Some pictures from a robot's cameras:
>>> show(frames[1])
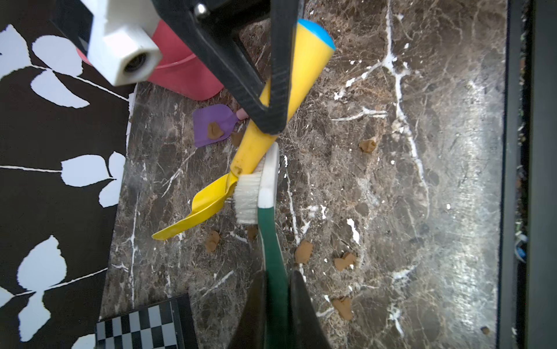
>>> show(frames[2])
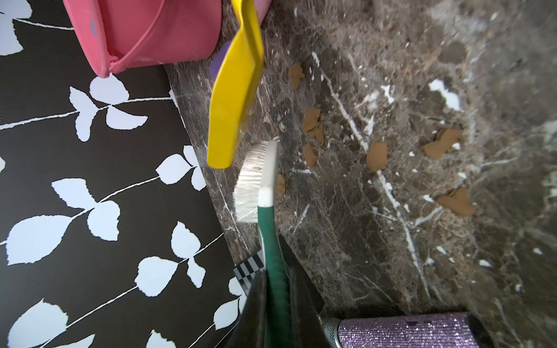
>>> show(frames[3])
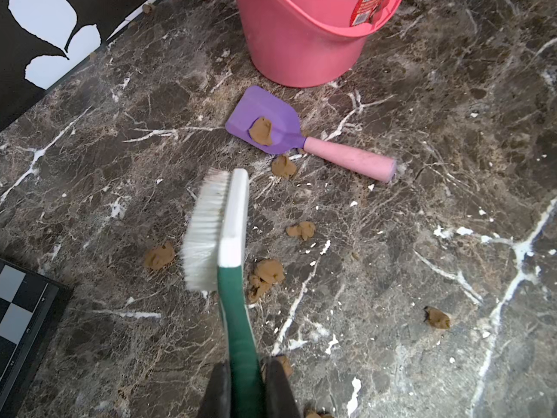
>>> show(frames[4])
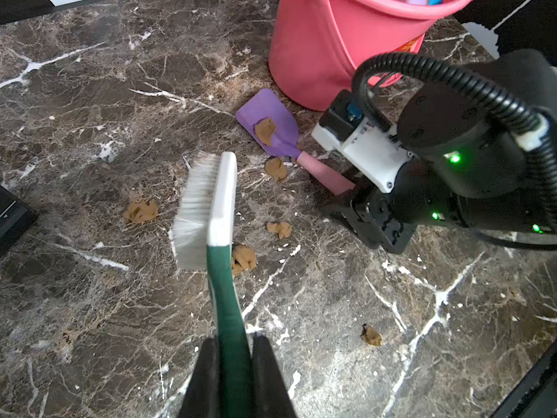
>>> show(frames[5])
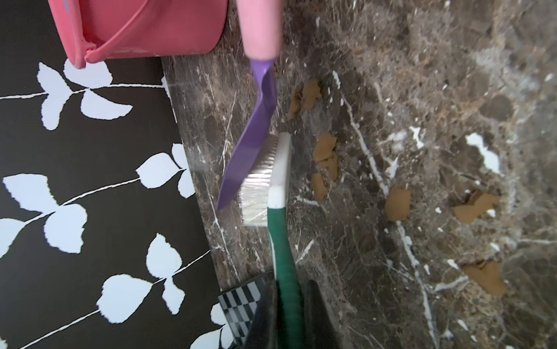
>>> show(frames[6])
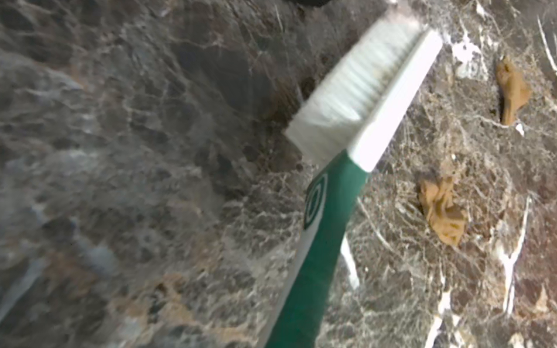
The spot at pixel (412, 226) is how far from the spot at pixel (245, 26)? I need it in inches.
4.5
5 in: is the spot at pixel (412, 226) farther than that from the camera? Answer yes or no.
yes
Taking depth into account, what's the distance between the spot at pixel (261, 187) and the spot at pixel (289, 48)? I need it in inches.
2.2
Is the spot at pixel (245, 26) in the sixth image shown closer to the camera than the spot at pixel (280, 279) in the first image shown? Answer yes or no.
no
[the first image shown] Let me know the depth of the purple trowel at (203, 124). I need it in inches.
14.8
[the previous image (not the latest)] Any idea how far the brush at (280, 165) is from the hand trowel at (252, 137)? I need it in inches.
1.3
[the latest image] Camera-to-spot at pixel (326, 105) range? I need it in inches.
5.1
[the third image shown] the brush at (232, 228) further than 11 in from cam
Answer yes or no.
no
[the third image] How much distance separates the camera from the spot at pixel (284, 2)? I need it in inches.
9.8
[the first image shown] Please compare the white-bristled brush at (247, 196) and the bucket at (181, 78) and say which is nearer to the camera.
white-bristled brush
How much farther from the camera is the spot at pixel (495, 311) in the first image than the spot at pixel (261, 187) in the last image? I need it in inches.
1.7
